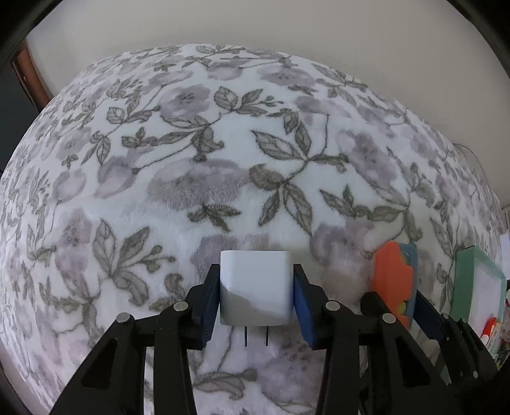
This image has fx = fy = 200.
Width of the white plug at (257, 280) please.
3.9 cm.

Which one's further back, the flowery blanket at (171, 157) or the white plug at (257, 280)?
The flowery blanket.

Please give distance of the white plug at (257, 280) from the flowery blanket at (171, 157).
12.7 cm.

